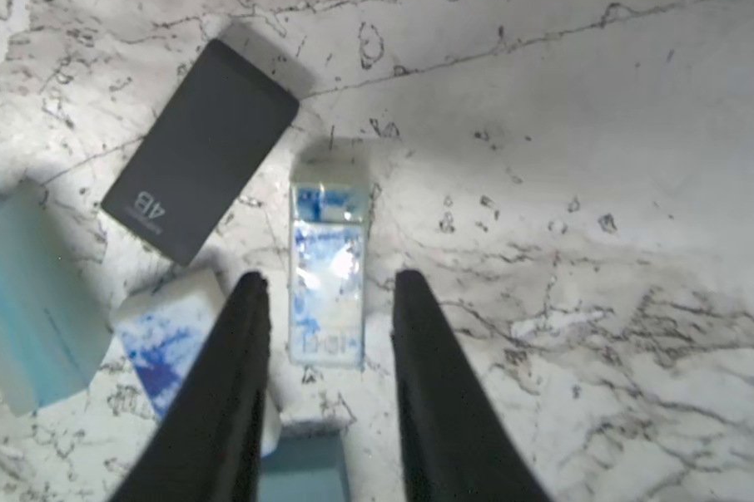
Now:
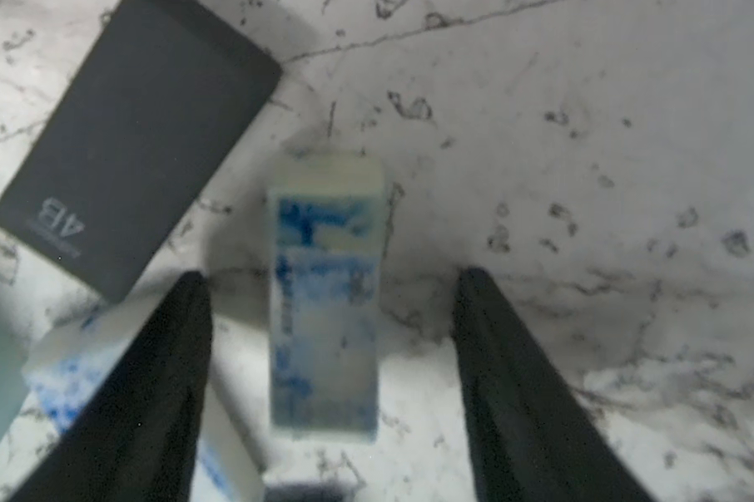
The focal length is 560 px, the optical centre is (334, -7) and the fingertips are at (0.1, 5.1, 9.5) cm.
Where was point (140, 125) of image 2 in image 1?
[206, 141]
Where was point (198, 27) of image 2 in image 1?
[249, 75]
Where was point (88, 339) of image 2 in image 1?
[159, 299]
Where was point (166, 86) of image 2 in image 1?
[225, 114]
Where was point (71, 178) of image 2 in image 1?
[157, 178]
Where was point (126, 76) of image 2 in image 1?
[197, 109]
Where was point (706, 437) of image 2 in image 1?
[600, 372]
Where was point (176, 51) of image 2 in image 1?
[233, 91]
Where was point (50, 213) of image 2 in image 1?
[142, 202]
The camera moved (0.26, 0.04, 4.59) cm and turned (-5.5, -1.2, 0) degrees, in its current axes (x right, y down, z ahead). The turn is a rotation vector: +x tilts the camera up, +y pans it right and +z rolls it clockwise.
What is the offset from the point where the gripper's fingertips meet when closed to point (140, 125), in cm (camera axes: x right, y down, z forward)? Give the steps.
Same point in image 1: (206, 141)
Lens distortion: small
With the camera's turn undone = (206, 141) rotated by (5.5, 1.2, 0) degrees = (221, 84)
Parallax in x = 221 - 140 = 81 px
Pixels from centre = 221 - 334 = -113 px
Depth = (focal length × move right - pixels from centre × move ahead) / parallax = (560 × 0.26 - (-113) × 4.59) / 81 = (145.6 - (-518.67)) / 81 = 664.27 / 81 = 8.2 cm
Right of the camera = (x - centre x) × depth / focal length = (140 - 334) × 8.2 / 560 = -2.8 cm
Down from the camera = (y - centre y) × depth / focal length = (125 - (-7)) × 8.2 / 560 = 1.9 cm
From the fingertips = (right, down, depth) - fingertips = (-2.8, 1.9, 8.2) - (0.1, 5.1, 9.5) = (-2.9, -3.2, -1.3) cm
Would closing now pinch that exact spot? no
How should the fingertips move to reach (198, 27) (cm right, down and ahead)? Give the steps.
Same point in image 1: (249, 75)
Lens distortion: small
With the camera's turn undone = (249, 75) rotated by (5.5, 1.2, 0) degrees = (262, 21)
Parallax in x = 262 - 198 = 64 px
Pixels from centre = 262 - 334 = -72 px
Depth = (focal length × move right - pixels from centre × move ahead) / parallax = (560 × 0.26 - (-72) × 4.59) / 64 = (145.6 - (-330.48)) / 64 = 476.08 / 64 = 7.4 cm
Right of the camera = (x - centre x) × depth / focal length = (198 - 334) × 7.4 / 560 = -1.8 cm
Down from the camera = (y - centre y) × depth / focal length = (27 - (-7)) × 7.4 / 560 = 0.4 cm
From the fingertips = (right, down, depth) - fingertips = (-1.8, 0.4, 7.4) - (0.1, 5.1, 9.5) = (-1.9, -4.7, -2.1) cm
Would closing now pinch that exact spot? no
